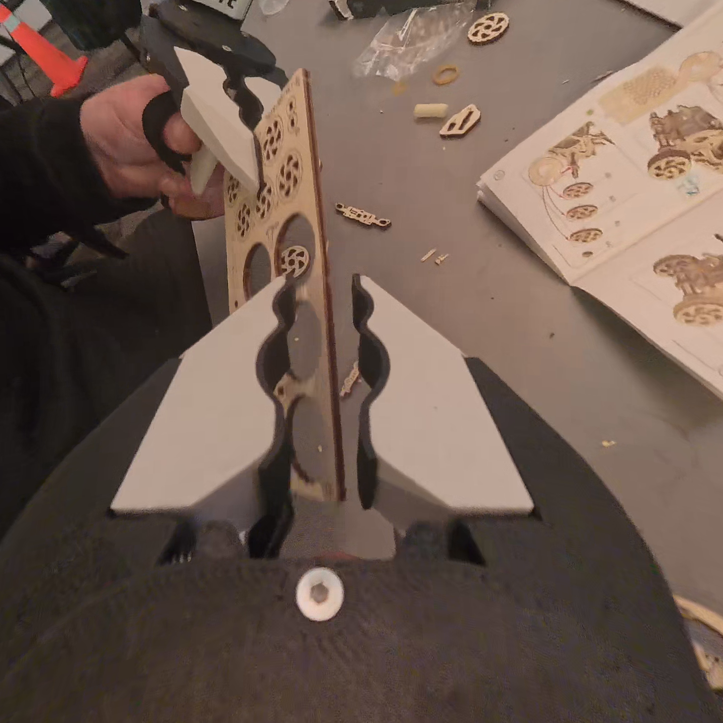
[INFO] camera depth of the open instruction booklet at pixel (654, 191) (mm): 221
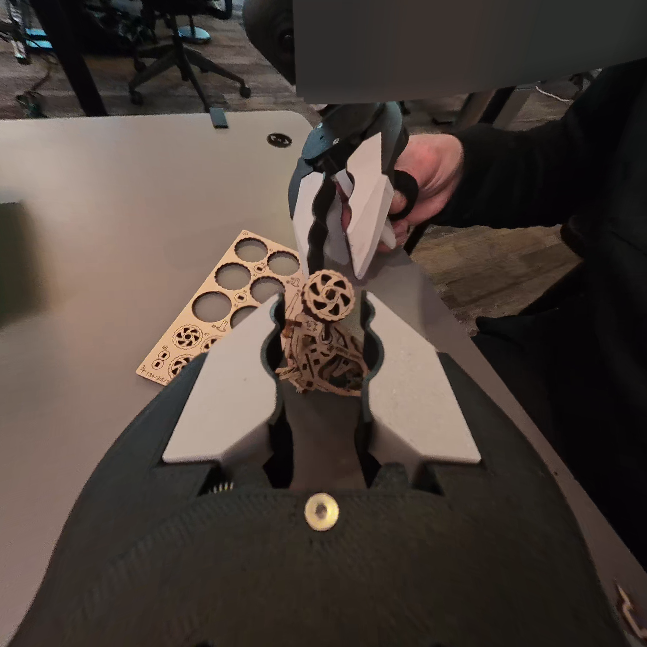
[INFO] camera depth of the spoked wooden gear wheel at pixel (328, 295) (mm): 152
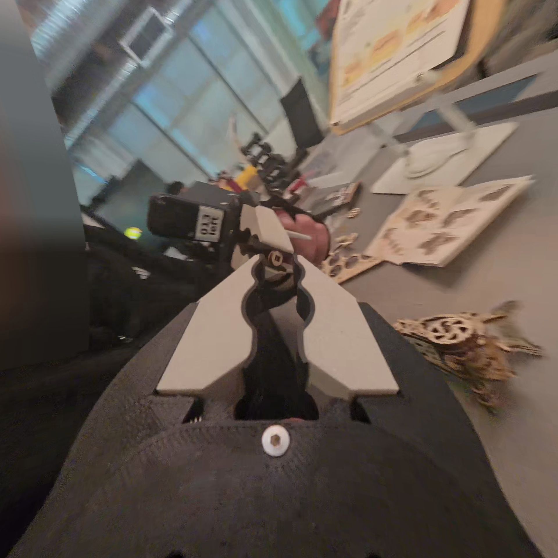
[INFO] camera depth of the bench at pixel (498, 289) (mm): 259
